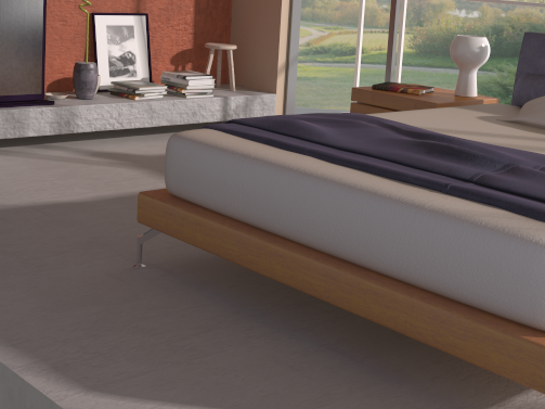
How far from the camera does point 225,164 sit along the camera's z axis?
348 cm

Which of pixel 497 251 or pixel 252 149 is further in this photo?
pixel 252 149

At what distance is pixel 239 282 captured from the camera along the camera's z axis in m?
3.81

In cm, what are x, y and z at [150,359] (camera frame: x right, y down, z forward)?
(-38, 48, 305)

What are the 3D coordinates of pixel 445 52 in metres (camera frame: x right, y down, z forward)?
(4.40, -3.84, 24.07)

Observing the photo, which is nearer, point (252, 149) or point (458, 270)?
point (458, 270)

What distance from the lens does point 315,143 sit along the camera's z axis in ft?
11.8

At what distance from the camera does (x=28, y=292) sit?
3568mm

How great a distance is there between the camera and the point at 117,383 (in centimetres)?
288

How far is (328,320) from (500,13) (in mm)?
21778

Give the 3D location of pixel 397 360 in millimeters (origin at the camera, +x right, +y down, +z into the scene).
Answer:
(404, 502, 3154)

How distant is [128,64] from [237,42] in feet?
3.30

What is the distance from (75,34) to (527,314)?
4740 millimetres

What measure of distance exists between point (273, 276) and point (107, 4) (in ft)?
13.1

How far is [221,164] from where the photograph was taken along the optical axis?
3.50 m

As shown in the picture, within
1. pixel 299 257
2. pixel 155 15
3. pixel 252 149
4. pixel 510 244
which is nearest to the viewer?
pixel 510 244

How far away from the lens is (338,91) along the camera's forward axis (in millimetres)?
24227

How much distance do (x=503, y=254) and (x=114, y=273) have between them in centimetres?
173

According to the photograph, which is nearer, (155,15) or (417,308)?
(417,308)

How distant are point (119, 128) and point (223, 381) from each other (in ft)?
12.0

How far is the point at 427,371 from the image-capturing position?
10.1 feet

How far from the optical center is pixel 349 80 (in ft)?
79.3

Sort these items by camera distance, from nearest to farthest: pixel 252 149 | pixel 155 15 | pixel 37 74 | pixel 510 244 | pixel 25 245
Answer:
1. pixel 510 244
2. pixel 252 149
3. pixel 25 245
4. pixel 37 74
5. pixel 155 15
